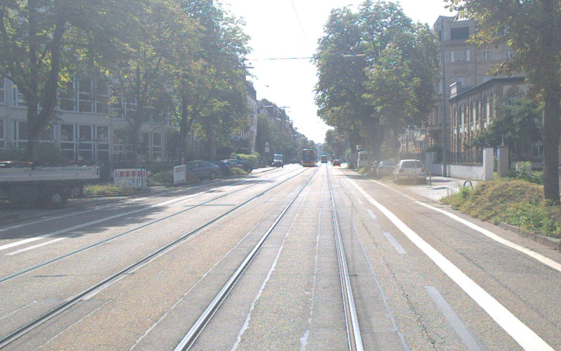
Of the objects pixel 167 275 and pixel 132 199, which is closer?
pixel 167 275

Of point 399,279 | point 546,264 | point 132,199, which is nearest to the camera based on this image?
point 399,279

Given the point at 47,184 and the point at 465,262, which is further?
the point at 47,184

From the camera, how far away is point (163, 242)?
1252 cm

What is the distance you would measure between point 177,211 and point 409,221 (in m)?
7.24

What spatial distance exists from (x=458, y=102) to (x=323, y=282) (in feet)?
221

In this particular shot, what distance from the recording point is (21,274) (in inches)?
372

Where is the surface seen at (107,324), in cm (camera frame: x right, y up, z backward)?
(-169, -139, -652)

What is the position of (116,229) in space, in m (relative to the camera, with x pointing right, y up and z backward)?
(-3.71, -1.16, -15.06)

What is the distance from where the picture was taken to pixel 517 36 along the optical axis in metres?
15.6

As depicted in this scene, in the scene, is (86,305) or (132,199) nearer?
(86,305)

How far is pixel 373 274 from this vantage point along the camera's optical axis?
8.83 m

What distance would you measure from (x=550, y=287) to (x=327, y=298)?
2.94 meters

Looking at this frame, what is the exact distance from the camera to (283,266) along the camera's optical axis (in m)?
9.44

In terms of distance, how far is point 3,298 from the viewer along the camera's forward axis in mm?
7807

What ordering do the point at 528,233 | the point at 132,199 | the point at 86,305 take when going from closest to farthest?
the point at 86,305 < the point at 528,233 < the point at 132,199

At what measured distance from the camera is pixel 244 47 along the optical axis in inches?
2084

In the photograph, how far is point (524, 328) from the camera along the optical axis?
596 cm

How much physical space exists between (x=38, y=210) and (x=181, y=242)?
10632 millimetres

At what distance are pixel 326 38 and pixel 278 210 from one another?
4466cm

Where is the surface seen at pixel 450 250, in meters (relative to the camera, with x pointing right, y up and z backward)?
(2.91, -1.21, -10.90)

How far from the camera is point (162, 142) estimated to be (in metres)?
68.5

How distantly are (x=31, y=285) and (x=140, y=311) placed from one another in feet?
7.90
